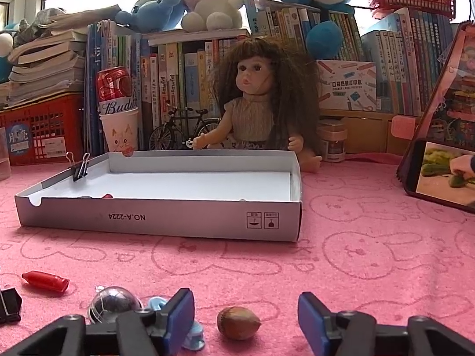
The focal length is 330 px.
Could you check which is nearer to the camera, the phone at [469, 184] or the paper cup at [117, 118]? Use a full sentence.
Answer:
In the comparison between the phone at [469, 184] and the paper cup at [117, 118], the closer to the camera is the phone.
In three-dimensional space, how far apart are the doll at [257, 100] and the paper cup at [117, 118]? I need it in mm. A rough figure will do. Use a full sentence.
Answer:
The paper cup at [117, 118] lies at a distance from the doll at [257, 100] of about 263 mm.
Does the brown nut at [239, 323] surpass 10 mm in width?
Answer:
Yes.
the brown nut at [239, 323] or the toy bicycle at [183, 129] nearer to camera
Use a full sentence.
Answer:
When the brown nut at [239, 323] and the toy bicycle at [183, 129] are compared by distance to the camera, the closer is the brown nut.
Between the black binder clip at [79, 171] and the grey cardboard tray at [165, 219], which is nearer the lens? Use a full sentence.
Answer:
For the grey cardboard tray at [165, 219] versus the black binder clip at [79, 171], closer to the camera is the grey cardboard tray.
